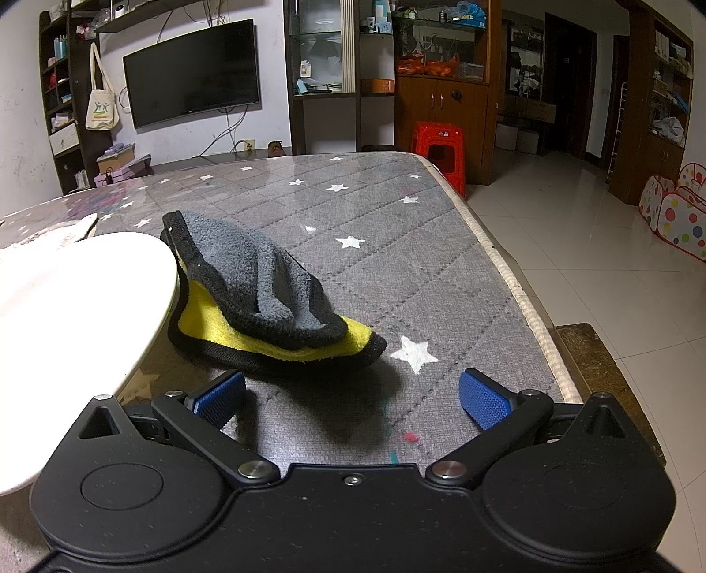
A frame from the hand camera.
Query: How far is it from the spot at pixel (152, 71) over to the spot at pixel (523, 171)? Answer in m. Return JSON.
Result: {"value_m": 3.41}
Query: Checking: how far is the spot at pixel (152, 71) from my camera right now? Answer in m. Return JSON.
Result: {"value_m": 1.64}
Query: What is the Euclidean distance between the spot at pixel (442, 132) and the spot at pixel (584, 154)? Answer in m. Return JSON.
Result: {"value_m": 3.37}
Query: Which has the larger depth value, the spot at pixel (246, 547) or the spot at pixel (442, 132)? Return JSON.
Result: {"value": "spot at pixel (442, 132)"}
